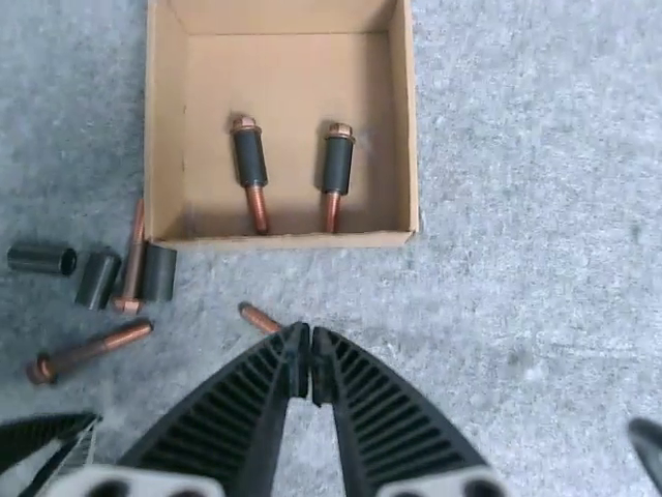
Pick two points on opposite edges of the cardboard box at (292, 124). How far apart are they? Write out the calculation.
Real size ~ 15.2 cm
Opposite edges: (145, 124), (415, 124)
Size in pixels = 415 - 145 = 270 px
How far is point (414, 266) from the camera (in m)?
0.308
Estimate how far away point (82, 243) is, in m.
0.306
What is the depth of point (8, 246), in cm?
30.4
